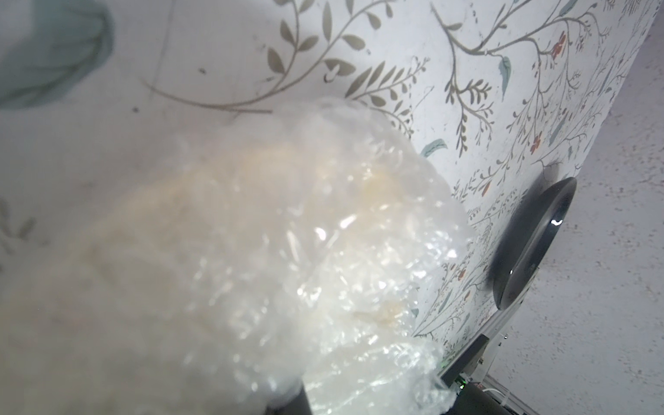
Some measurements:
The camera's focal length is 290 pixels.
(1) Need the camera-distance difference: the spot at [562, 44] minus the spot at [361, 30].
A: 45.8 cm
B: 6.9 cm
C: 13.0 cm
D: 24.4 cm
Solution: C
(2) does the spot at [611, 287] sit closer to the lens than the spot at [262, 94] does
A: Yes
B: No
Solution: B
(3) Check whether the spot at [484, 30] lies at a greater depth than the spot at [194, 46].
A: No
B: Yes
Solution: B
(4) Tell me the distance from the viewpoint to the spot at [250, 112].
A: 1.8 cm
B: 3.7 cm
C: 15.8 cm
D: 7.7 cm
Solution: D
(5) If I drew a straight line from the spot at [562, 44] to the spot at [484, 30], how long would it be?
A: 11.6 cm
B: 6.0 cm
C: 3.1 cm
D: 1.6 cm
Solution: A
